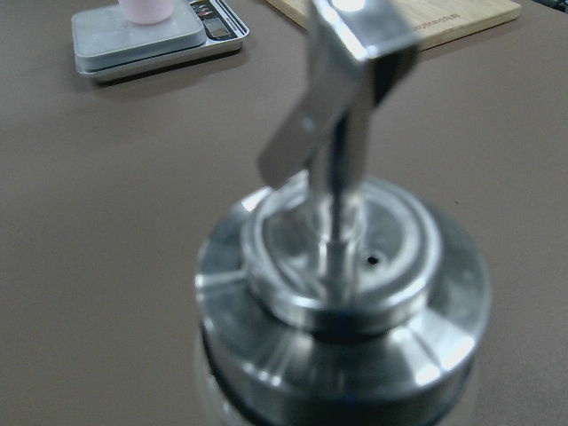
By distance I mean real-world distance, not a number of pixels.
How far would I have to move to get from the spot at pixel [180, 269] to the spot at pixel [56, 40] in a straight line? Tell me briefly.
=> Roughly 46.2 centimeters in a straight line.
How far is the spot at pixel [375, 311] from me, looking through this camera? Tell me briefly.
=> Around 10.4 centimeters.
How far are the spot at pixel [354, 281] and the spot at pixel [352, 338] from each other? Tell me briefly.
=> approx 1.5 centimeters
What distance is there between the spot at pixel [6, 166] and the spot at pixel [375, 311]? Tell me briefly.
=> That's roughly 40.0 centimeters.
